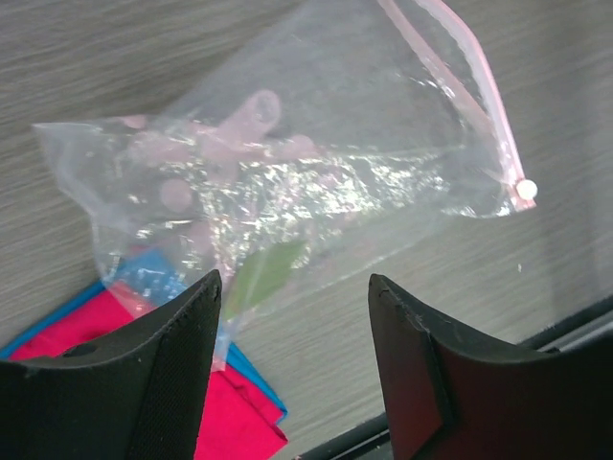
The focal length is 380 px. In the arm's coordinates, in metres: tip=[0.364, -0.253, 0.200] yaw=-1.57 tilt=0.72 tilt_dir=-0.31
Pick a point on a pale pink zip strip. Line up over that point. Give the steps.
Pale pink zip strip: pixel (458, 90)
Spot straight below the gripper: (245, 212)
Gap right in the picture ≈ 0.198 m
Gap up in the picture ≈ 0.107 m
Picture right, in the arm's axes = (cos(yaw), sin(yaw)) = (cos(-1.57), sin(-1.57)) = (0.001, -1.000)
Picture up, in the arm's axes = (-sin(yaw), cos(yaw)) = (1.000, 0.001)
Move = gap right · picture right + gap up · picture up = 0.198 · (0.001, -1.000) + 0.107 · (1.000, 0.001) = (0.107, -0.198) m
Goal = tip + move = (0.364, -0.253) + (0.107, -0.198) = (0.471, -0.451) m
Length of the move = √(0.107² + (-0.198)²) = 0.225 m
Lined up already (within 0.02 m)? 0.225 ≥ 0.02, so no
